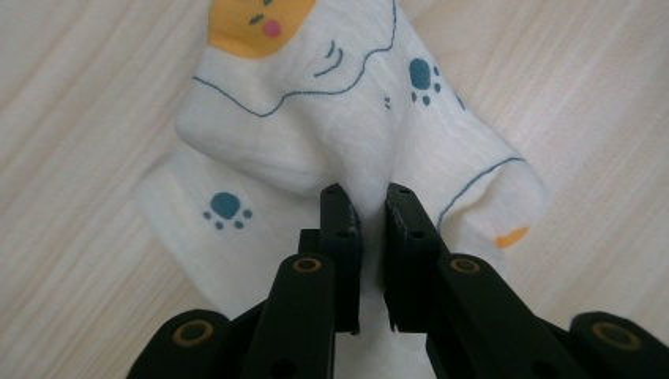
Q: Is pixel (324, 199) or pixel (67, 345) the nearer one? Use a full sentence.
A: Between pixel (324, 199) and pixel (67, 345), the one closer to the camera is pixel (324, 199).
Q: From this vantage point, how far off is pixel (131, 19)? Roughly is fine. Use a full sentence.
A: The z-distance from the camera to pixel (131, 19) is 13 cm.
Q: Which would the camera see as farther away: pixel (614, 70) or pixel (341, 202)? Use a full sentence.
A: Of pixel (614, 70) and pixel (341, 202), the more distant from the viewpoint is pixel (614, 70).
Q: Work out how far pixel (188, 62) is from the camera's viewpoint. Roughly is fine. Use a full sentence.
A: Looking through the camera, pixel (188, 62) is about 14 cm away.
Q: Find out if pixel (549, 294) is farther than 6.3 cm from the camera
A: yes
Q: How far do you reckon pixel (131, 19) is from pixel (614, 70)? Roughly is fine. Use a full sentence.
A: The distance from pixel (131, 19) to pixel (614, 70) is 20 cm.
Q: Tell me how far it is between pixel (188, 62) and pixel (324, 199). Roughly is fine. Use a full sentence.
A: Measured point to point, pixel (188, 62) and pixel (324, 199) are 9 cm apart.
